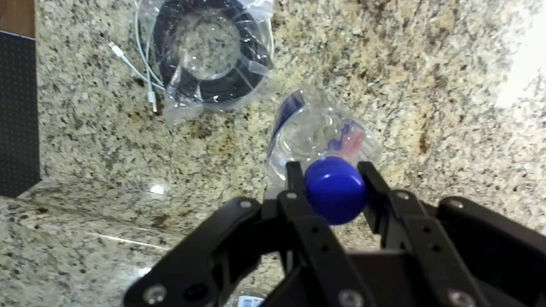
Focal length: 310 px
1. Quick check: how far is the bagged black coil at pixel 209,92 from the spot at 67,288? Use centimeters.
29.1 cm.
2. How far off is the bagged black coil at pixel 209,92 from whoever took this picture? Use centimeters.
37.1 cm.
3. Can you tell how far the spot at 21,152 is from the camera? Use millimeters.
1367 mm.
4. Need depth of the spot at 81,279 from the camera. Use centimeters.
37.2 cm.
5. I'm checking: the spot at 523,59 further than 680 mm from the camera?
No.
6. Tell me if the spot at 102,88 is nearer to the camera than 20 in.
Yes.
